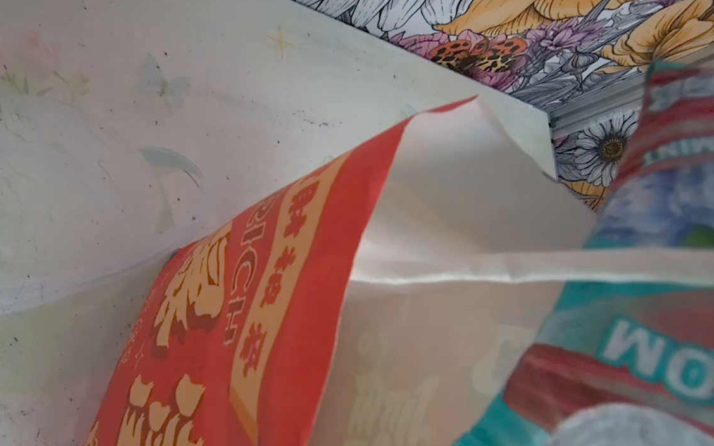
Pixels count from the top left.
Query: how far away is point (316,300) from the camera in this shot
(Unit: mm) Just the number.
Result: 91
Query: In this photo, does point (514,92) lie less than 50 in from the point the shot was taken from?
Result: yes
